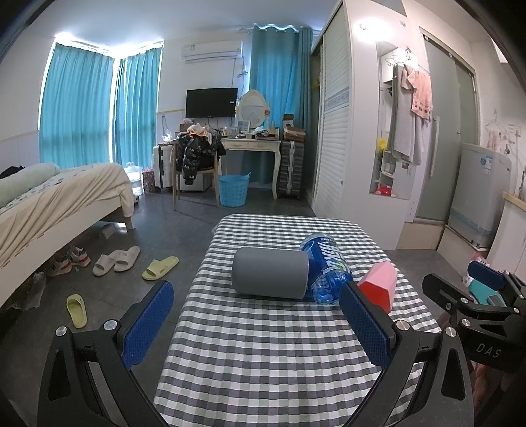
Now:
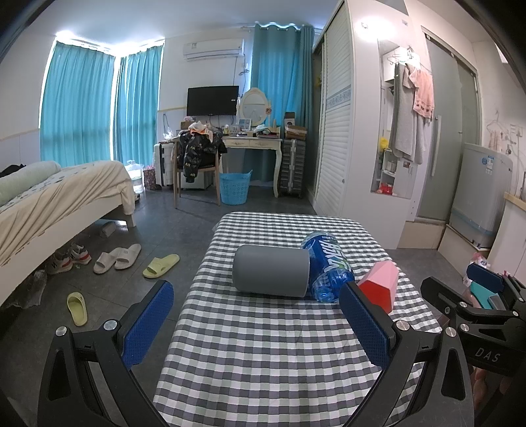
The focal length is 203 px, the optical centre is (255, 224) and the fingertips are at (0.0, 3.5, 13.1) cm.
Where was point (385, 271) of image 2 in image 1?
[384, 272]
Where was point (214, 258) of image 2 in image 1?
[213, 260]
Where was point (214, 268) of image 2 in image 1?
[214, 270]
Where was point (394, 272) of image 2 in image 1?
[393, 273]
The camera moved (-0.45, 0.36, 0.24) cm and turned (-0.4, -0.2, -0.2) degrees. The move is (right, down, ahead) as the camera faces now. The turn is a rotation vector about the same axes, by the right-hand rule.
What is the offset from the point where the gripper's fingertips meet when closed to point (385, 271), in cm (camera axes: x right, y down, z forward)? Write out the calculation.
Same point in image 1: (384, 272)
Lens distortion: too large to triangulate
Estimated depth: about 25.0 cm
Right of the camera: about 19.2 cm
Down from the camera: about 6.9 cm
From the fingertips = (right, down, depth) - fingertips = (19.2, 6.9, 25.0) - (0.0, 3.5, 13.1) = (19.2, 3.4, 11.9) cm
Would closing now pinch that exact spot? no
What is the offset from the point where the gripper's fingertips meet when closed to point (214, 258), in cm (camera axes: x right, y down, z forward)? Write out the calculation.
Same point in image 1: (213, 260)
Lens distortion: small
Corrected for the turn = (213, 260) rotated by (0.4, 0.2, 0.2) degrees = (214, 258)
Disparity in x = 214 - 214 = 0 px, too small to triangulate
Estimated depth: about 36.8 cm
Right of the camera: about -7.7 cm
Down from the camera: about 6.2 cm
From the fingertips = (right, down, depth) - fingertips = (-7.7, 6.2, 36.8) - (0.0, 3.5, 13.1) = (-7.7, 2.7, 23.7) cm
Would closing now pinch that exact spot? no
